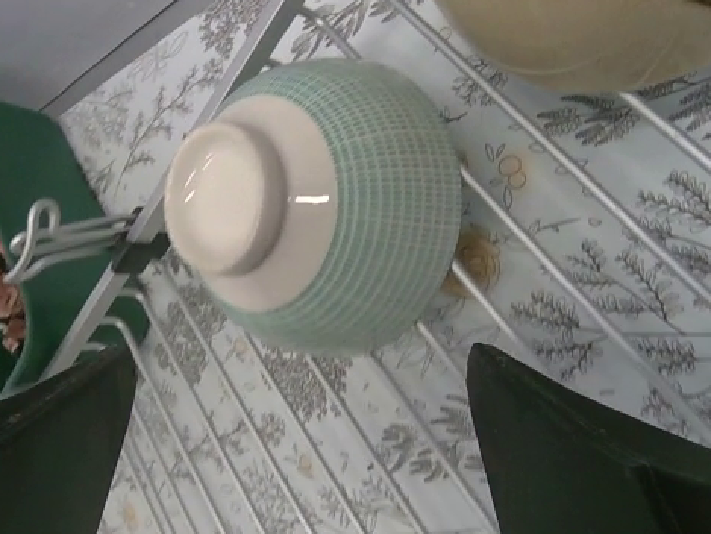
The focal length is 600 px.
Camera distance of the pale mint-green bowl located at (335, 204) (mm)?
175 mm
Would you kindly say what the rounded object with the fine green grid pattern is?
It is a bowl turned so that its pale base is showing.
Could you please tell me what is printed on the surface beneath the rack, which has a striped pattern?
Plant sprigs, not stripes.
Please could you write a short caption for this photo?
Upturned crockery on a wire rack
